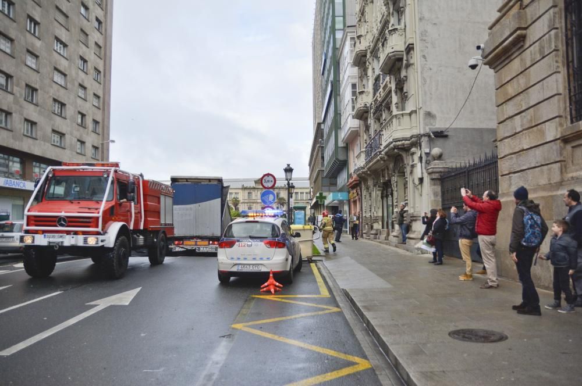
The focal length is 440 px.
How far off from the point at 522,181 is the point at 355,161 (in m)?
23.9

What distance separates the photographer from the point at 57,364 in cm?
446

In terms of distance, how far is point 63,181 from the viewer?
10977 mm

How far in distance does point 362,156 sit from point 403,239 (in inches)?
378

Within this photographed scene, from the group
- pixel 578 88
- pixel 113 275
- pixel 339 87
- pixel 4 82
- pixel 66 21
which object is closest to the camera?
pixel 578 88

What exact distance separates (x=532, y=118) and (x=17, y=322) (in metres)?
9.53

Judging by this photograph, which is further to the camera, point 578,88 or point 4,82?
point 4,82

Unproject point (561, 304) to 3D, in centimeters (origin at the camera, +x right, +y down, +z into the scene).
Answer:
(410, 170, 670)

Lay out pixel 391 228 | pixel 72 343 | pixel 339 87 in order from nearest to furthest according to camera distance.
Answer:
pixel 72 343 → pixel 391 228 → pixel 339 87

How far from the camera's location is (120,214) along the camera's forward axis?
11344 mm

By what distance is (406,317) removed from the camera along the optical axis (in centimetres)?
616

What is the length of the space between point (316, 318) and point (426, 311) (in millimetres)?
1623

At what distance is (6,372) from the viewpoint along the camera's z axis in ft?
13.8

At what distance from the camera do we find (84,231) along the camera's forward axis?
32.7ft

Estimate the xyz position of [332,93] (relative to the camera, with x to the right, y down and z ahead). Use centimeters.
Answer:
(442, -1076, 4766)

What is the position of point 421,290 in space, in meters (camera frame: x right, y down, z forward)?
(2.47, 1.85, 8.34)

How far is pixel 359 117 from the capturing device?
28.9m

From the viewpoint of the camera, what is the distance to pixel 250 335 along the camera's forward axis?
568cm

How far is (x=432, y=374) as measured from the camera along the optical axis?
13.0 feet

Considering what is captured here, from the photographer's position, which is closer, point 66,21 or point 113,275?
point 113,275

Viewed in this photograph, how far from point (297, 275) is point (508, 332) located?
6986 mm

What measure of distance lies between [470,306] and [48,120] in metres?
34.2

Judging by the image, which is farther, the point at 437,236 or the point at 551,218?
the point at 437,236
